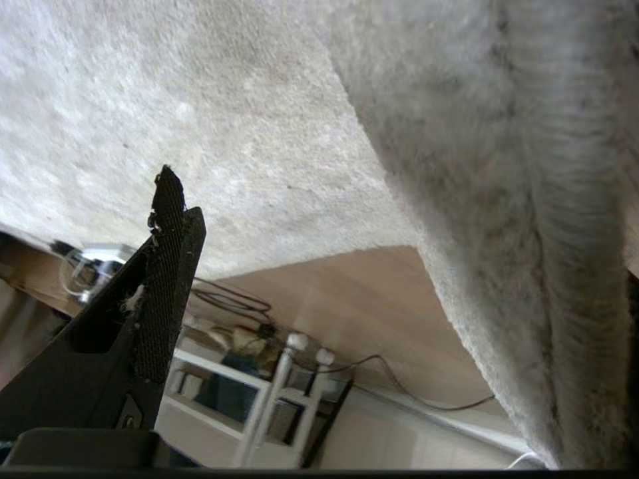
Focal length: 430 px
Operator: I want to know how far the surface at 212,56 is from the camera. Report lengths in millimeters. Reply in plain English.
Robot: Measured from the camera, the surface at 212,56 is 285 millimeters away.
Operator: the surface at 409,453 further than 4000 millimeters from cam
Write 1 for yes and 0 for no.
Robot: 0
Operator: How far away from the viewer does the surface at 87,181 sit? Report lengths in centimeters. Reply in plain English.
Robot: The depth of the surface at 87,181 is 59.7 centimeters.
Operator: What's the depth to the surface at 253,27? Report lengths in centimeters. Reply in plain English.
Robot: In camera coordinates, the surface at 253,27 has a depth of 25.5 centimeters.
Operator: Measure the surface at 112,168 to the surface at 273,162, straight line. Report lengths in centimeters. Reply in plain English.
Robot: The distance separating the surface at 112,168 and the surface at 273,162 is roughly 23.7 centimeters.
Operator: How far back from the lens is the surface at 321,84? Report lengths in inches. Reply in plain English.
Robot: The surface at 321,84 appears at a camera distance of 11.0 inches.
